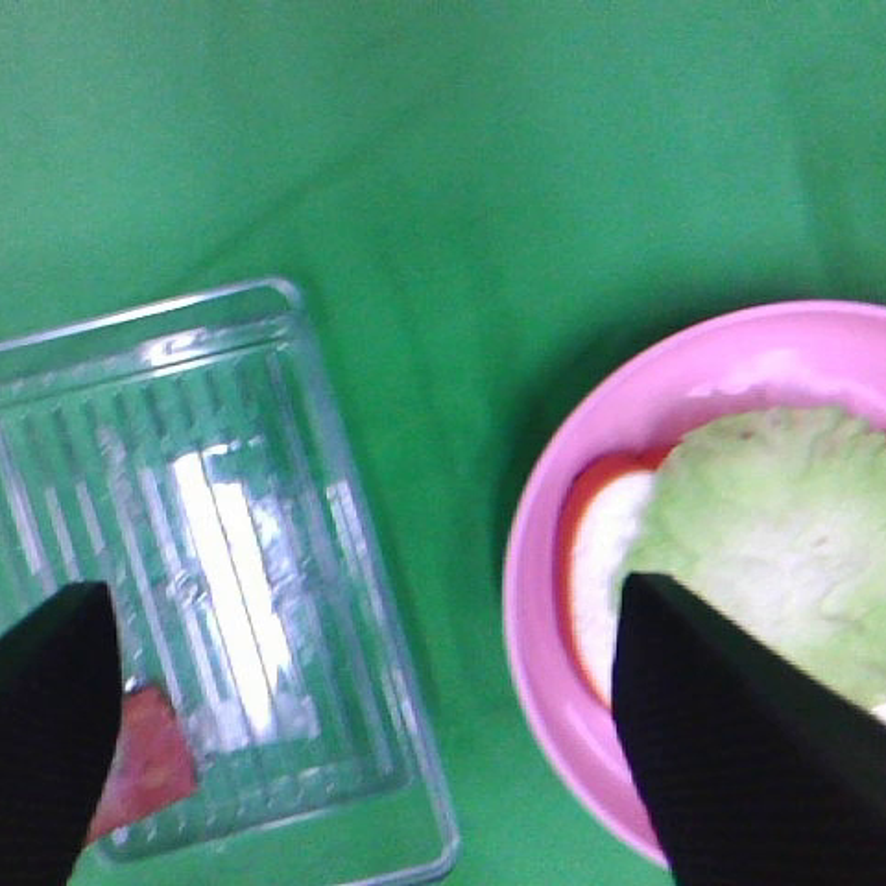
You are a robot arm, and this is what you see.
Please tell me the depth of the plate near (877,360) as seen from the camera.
12.5 inches.
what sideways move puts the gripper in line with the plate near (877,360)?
Right 7.1 inches.
